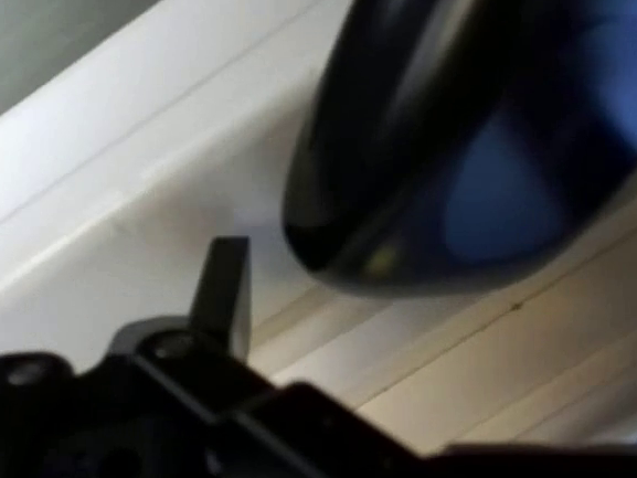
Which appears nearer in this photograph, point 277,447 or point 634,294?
point 277,447

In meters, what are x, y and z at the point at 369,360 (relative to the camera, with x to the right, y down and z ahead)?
(0.012, 0.029, 0.198)

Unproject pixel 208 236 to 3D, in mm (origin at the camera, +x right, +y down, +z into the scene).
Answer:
(-23, -1, 167)

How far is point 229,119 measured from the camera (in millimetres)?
156

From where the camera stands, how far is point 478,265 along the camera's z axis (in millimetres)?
144

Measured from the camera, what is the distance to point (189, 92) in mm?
168

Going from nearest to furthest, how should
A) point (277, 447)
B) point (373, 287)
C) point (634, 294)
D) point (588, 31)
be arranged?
point (277, 447) → point (588, 31) → point (373, 287) → point (634, 294)

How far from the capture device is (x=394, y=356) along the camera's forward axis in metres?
0.197

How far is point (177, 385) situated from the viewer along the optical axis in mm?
107

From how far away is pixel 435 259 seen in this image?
141 millimetres

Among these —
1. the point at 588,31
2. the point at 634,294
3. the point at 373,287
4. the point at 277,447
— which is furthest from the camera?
the point at 634,294

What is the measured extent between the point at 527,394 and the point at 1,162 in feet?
0.443

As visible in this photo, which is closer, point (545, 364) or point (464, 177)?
point (464, 177)

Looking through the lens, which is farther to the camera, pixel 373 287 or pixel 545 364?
pixel 545 364

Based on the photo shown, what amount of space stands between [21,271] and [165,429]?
0.064 meters

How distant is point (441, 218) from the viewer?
134mm

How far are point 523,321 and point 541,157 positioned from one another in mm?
72

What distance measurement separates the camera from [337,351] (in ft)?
0.653

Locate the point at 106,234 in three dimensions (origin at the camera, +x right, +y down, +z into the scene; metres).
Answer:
(-0.042, -0.001, 0.160)

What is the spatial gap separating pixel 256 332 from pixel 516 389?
6.4cm

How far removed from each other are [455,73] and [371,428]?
2.04 inches

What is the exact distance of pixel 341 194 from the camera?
0.454ft

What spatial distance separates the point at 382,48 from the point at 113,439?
0.068m
